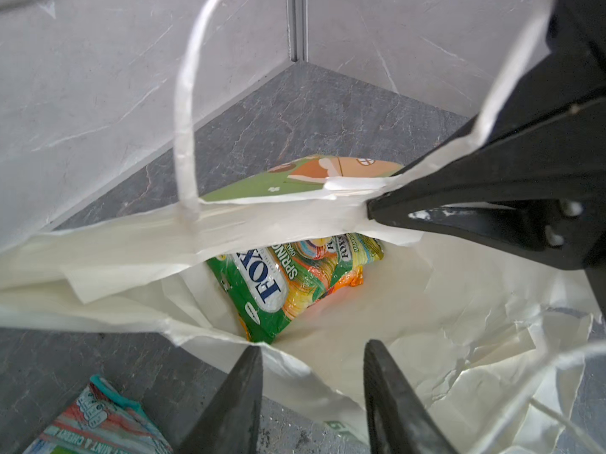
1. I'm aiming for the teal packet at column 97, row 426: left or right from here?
It's left for the teal packet at column 97, row 426.
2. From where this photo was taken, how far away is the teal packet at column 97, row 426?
That's 23.0 cm.
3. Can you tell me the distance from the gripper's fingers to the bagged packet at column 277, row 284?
Estimated at 12.4 cm.
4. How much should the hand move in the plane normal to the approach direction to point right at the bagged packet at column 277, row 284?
Go 2.5 cm to the left and 6.2 cm down.
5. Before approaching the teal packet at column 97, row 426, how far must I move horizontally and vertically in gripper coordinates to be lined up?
The in-plane displacement from the gripper axis to the teal packet at column 97, row 426 amounts to 17.4 cm to the left and 16.9 cm down.
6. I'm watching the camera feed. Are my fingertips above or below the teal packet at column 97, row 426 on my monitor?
The fingertips appear above the teal packet at column 97, row 426 in the camera image.
